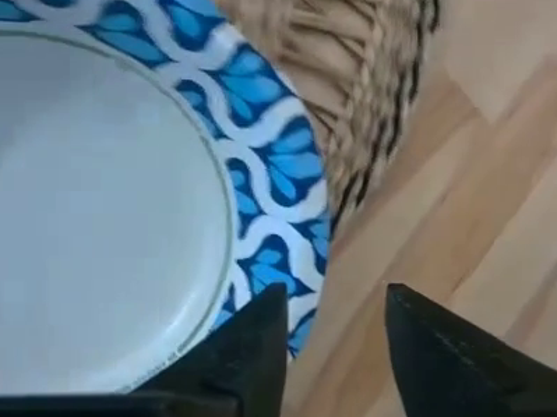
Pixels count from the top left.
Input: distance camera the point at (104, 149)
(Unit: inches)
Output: 6.7 in
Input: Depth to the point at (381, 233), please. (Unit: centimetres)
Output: 21.1 cm
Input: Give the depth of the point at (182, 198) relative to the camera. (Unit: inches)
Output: 7.2 in
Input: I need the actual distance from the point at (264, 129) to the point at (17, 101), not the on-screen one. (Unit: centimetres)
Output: 8.2 cm
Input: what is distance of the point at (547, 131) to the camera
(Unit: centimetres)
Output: 23.1 cm
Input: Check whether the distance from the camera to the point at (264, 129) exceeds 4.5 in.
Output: yes
